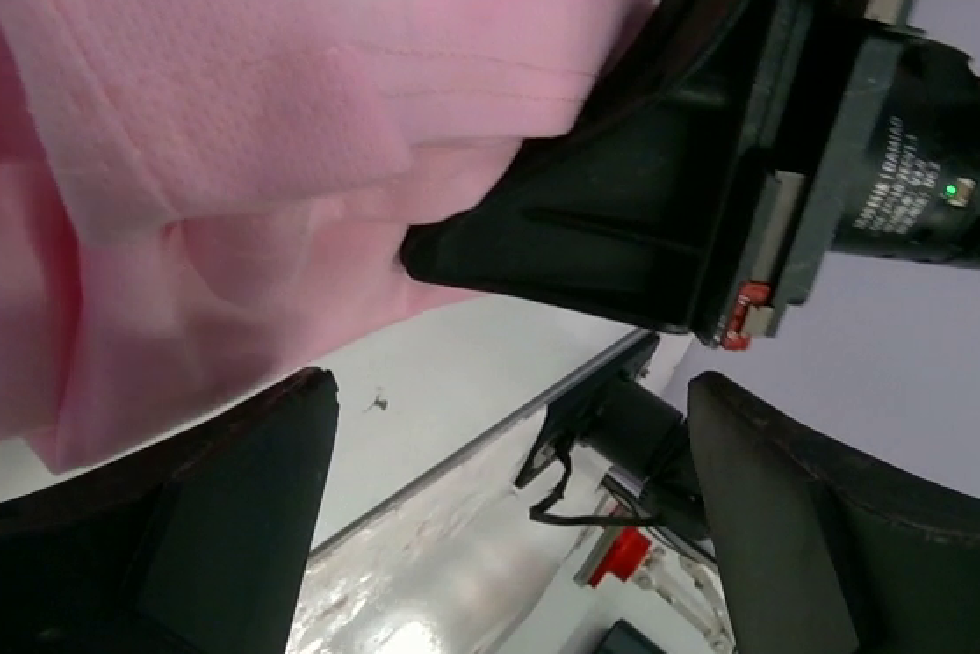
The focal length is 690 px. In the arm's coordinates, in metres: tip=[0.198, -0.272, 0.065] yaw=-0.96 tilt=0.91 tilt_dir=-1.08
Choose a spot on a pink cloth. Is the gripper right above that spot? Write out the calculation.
Pink cloth: pixel (245, 76)
Going straight down, the gripper lands at: (359, 273)
Error right in the image ≈ -0.021 m
Error up in the image ≈ 0.085 m
Image right, in the arm's axes = (cos(yaw), sin(yaw)) = (cos(-0.96), sin(-0.96)) = (0.574, -0.819)
Image up, in the arm's axes = (-sin(yaw), cos(yaw)) = (0.819, 0.574)
Move = error right * image right + error up * image up = -0.021 * (0.574, -0.819) + 0.085 * (0.819, 0.574) = (0.058, 0.066) m
Target = tip + move = (0.198, -0.272) + (0.058, 0.066) = (0.256, -0.206) m
Distance to move = sqrt(0.058^2 + 0.066^2) = 0.088 m
Lined up (within 0.02 m)? 0.088 >= 0.02, so no
